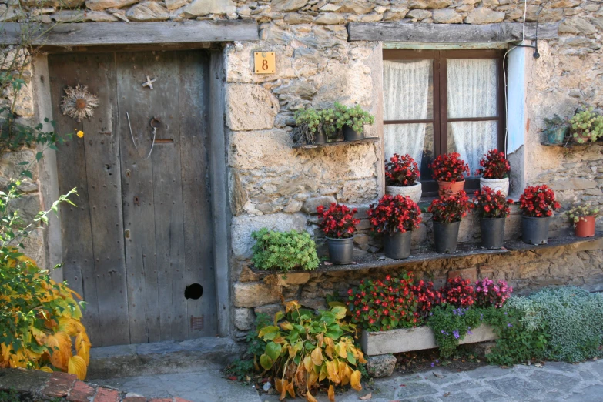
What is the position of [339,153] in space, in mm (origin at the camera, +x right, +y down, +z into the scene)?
(284, -357, 4441)

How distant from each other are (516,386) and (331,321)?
137cm

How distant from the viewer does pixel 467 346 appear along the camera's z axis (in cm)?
462

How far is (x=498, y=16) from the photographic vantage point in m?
4.70

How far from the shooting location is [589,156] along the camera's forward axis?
505 centimetres

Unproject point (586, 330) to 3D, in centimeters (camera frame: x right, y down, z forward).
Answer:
(218, 99, 450)

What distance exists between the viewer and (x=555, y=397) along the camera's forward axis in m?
3.94

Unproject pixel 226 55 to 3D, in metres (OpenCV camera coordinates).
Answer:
(-0.52, -1.03, 4.14)

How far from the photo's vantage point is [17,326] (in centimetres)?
312

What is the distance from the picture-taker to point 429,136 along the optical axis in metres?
4.98

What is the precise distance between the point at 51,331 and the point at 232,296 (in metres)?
1.34

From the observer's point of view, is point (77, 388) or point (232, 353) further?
point (232, 353)

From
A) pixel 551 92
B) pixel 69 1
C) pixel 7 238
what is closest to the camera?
pixel 7 238

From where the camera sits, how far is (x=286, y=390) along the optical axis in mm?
3924

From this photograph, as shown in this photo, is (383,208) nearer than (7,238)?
No

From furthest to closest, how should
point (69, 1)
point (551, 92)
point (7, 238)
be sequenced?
point (551, 92)
point (69, 1)
point (7, 238)

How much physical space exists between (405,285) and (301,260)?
859 mm

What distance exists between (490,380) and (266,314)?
1.66 meters

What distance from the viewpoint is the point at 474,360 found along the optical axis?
4.55 m

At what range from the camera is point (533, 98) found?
4.86 meters

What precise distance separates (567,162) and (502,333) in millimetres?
1621

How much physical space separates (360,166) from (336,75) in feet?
2.32
